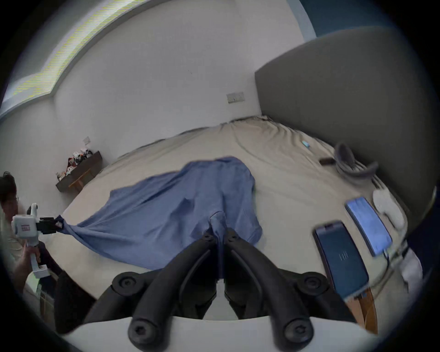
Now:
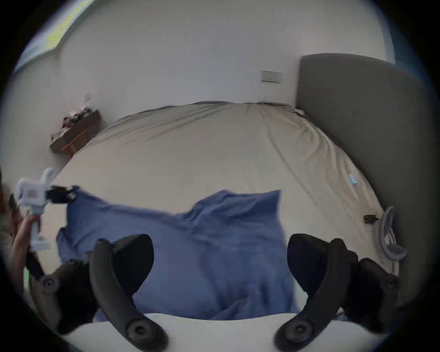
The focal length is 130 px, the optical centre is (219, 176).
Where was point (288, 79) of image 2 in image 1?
[250, 95]
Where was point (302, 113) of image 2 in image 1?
[266, 118]
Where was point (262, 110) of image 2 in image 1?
[233, 125]
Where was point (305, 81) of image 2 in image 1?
[262, 91]
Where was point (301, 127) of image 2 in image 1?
[263, 127]
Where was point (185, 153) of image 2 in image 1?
[177, 162]
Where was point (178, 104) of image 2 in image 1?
[167, 137]
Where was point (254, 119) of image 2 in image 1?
[226, 132]
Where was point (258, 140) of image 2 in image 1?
[227, 143]
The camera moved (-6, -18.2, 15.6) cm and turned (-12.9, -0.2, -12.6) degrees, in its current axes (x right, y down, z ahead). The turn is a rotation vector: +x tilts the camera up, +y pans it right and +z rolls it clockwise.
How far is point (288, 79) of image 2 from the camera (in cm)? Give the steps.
Same point in image 1: (250, 95)
Lens distortion: too large to triangulate
Estimated depth ≈ 84.1 cm
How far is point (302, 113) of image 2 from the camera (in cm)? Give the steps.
Same point in image 1: (266, 118)
Lens distortion: too large to triangulate
Estimated depth ≈ 79.2 cm
